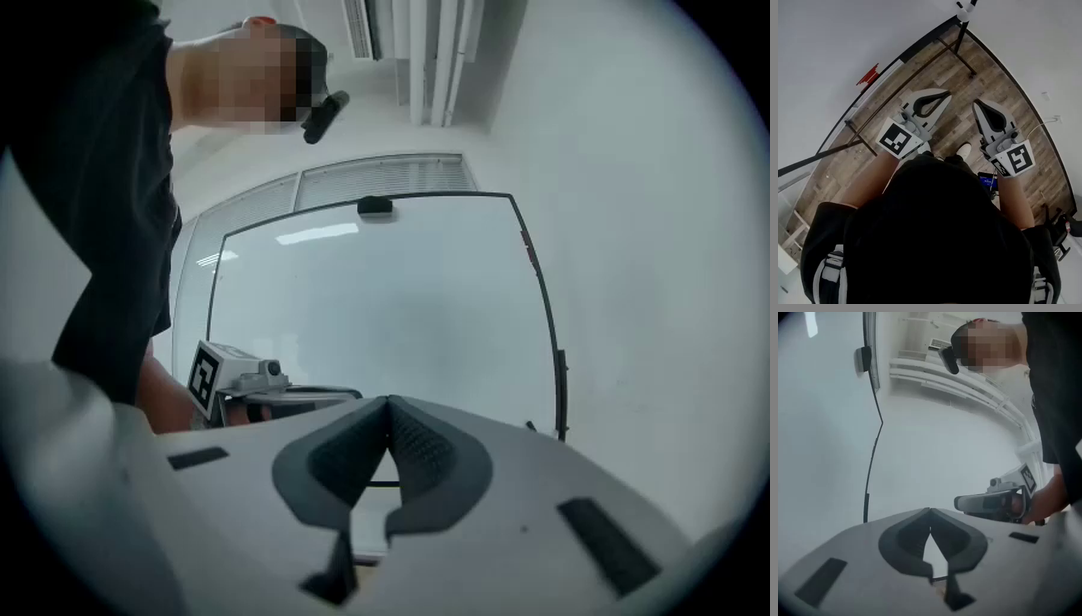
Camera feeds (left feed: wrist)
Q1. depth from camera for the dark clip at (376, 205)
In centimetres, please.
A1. 53.8cm

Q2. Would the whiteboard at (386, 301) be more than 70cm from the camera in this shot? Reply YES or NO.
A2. NO

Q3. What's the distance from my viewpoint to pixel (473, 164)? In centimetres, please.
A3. 95.2cm

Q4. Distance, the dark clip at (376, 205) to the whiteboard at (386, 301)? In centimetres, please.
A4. 31.1cm

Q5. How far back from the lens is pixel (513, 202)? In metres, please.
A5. 0.544m

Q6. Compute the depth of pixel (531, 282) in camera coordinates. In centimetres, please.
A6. 47.8cm

